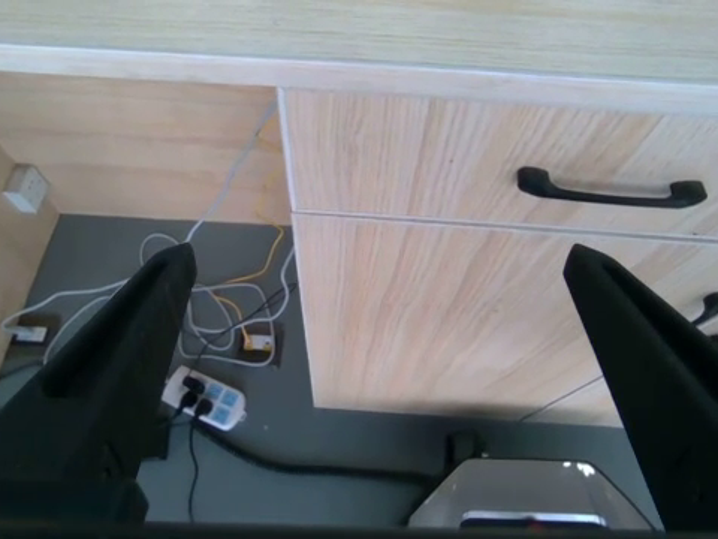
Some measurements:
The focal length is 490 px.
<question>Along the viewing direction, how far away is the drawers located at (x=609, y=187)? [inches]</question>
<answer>13.7in</answer>
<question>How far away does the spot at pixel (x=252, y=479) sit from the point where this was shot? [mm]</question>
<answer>960mm</answer>
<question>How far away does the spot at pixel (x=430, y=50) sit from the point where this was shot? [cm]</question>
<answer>27.2cm</answer>
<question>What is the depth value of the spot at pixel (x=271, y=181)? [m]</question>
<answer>1.038m</answer>
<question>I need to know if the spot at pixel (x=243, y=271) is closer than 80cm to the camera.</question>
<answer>no</answer>
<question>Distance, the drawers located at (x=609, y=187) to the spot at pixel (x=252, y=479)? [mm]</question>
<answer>861mm</answer>
